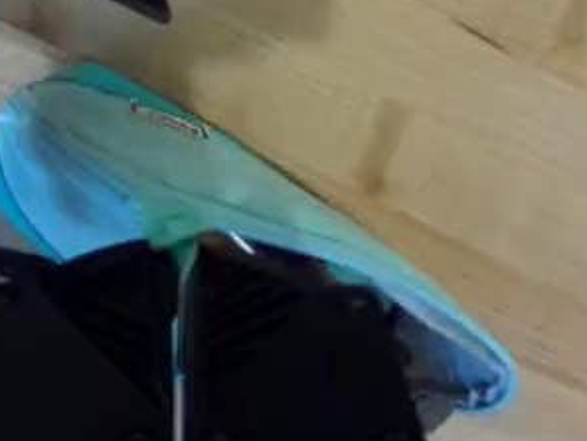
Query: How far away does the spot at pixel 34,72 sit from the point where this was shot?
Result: 0.296 m
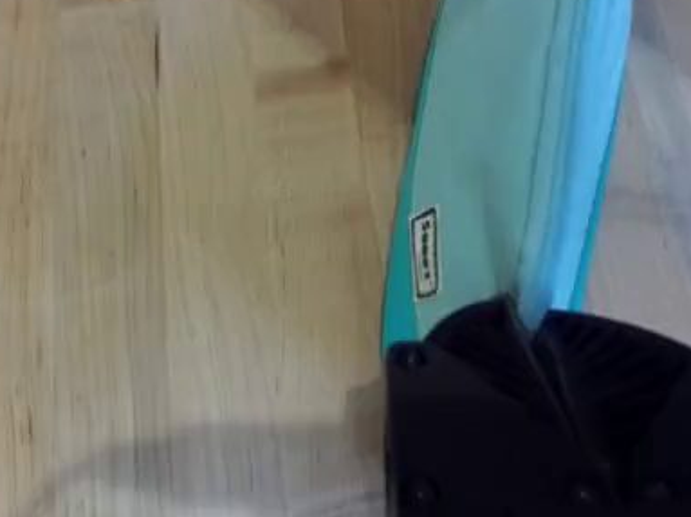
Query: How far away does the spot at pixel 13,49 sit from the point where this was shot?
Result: 0.323 m
